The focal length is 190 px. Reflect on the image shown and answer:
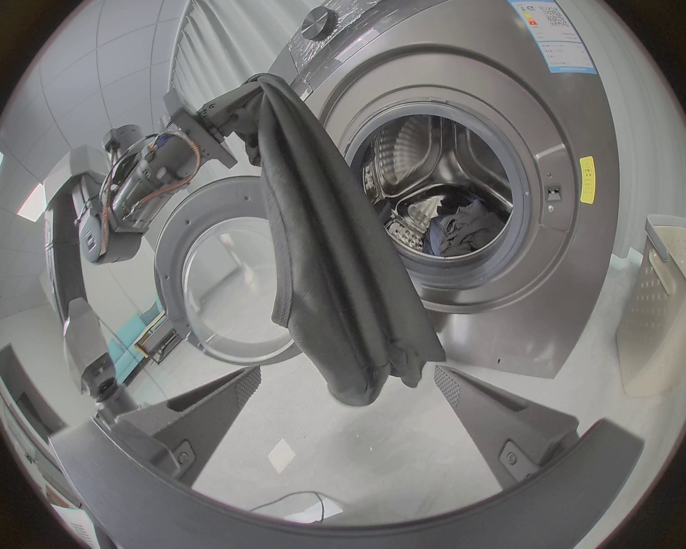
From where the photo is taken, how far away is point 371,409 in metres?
0.481

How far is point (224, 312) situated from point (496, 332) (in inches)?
23.29

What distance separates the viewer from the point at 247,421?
1.945 feet

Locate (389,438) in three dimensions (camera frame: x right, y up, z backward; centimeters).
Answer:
(12.1, -44.0, -38.5)

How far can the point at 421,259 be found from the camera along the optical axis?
0.409 metres

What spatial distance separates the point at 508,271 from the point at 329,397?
0.633 m

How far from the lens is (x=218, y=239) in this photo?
12.81 inches

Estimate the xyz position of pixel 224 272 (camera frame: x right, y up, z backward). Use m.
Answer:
(-0.250, 0.001, -0.349)

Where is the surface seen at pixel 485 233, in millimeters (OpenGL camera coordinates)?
(305, 86, -335)

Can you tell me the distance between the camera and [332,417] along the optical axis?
1.661ft

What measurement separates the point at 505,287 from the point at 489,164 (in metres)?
0.331

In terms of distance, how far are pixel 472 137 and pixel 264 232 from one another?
21.23 inches

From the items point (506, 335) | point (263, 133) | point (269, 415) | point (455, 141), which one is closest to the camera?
point (263, 133)

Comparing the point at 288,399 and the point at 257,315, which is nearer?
the point at 257,315

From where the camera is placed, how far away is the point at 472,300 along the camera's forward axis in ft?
1.022

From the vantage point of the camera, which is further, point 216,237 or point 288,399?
point 288,399

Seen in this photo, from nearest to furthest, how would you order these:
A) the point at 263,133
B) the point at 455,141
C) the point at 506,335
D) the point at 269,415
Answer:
1. the point at 263,133
2. the point at 506,335
3. the point at 455,141
4. the point at 269,415

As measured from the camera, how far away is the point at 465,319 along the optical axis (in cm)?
35.1

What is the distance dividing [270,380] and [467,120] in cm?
102.5

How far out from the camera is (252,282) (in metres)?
0.375

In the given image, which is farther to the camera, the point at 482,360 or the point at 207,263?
the point at 482,360

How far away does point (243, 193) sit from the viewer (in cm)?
31.8

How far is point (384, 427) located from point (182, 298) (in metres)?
0.602
